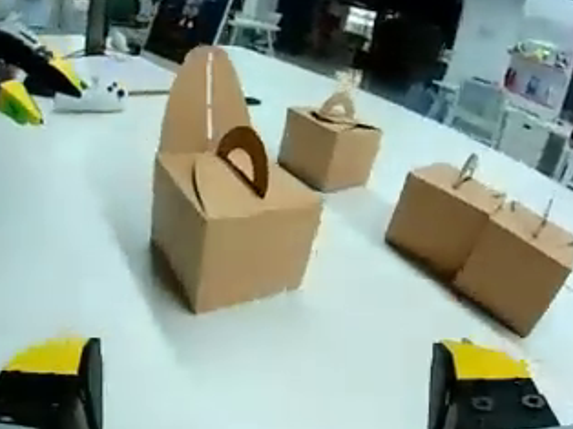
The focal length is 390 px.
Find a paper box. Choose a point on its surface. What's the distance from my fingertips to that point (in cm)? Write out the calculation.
Where the fingertips would meet: pixel (297, 321), depth ≈ 12.8 cm
Paper box: pixel (234, 218), depth ≈ 23.5 cm
Ahead = object depth − fingertip depth = 23.5 − 12.8 = 10.7 cm
Right of the fingertips ≈ -3.0 cm
Down from the fingertips ≈ -2.2 cm
Straight-line distance = √(ahead² + right² + down²) = √(10.7² + (-3.0)² + (-2.2)²) = 11.3 cm
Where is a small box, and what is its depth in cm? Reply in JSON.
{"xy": [327, 148], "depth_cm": 46.9}
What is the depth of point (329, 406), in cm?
20.2
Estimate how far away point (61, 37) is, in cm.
134.4
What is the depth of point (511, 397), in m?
0.067
